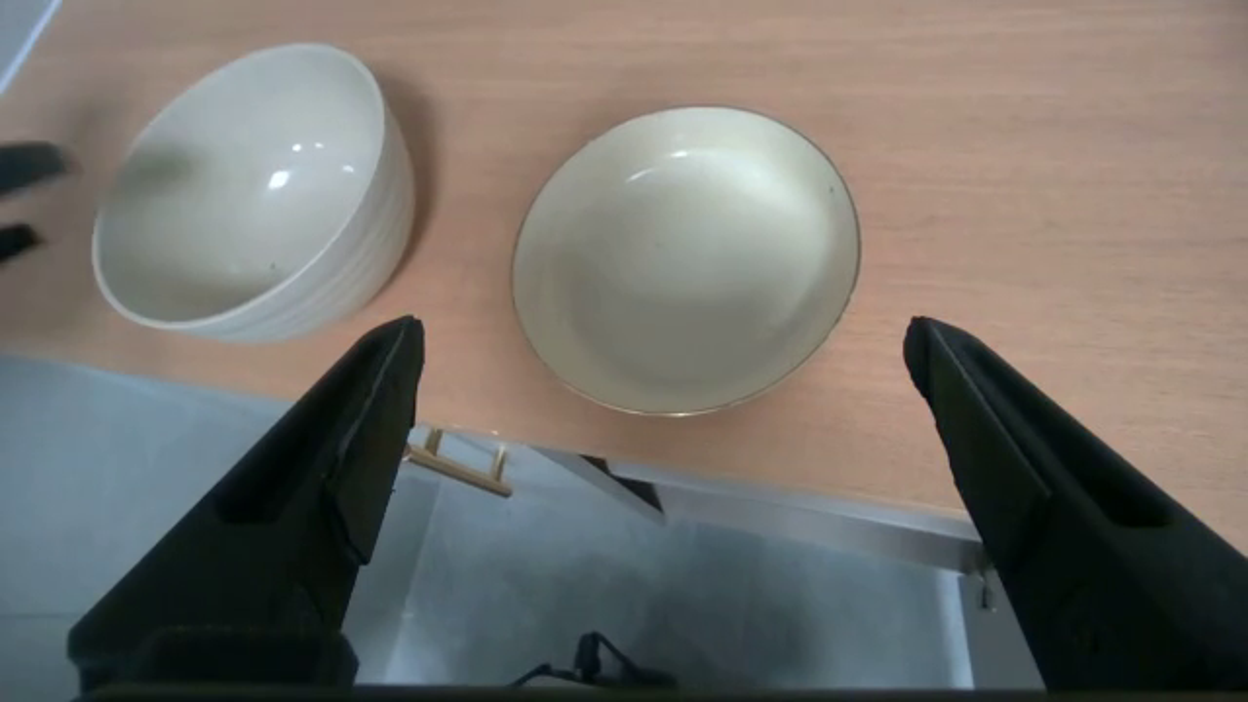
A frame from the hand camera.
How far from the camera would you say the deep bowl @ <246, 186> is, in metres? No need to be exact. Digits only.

0.36

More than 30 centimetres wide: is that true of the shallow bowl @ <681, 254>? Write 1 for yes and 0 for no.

0

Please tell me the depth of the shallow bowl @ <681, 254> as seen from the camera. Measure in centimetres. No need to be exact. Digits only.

31

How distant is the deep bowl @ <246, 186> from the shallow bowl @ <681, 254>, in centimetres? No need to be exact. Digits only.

25

